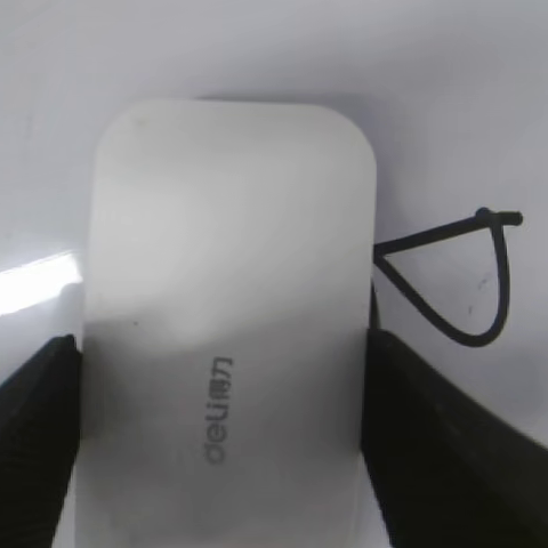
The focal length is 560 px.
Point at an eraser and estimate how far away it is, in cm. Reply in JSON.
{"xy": [225, 331], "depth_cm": 11.0}
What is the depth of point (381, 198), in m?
0.16
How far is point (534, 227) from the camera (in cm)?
16.3
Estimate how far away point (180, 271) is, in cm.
11.0
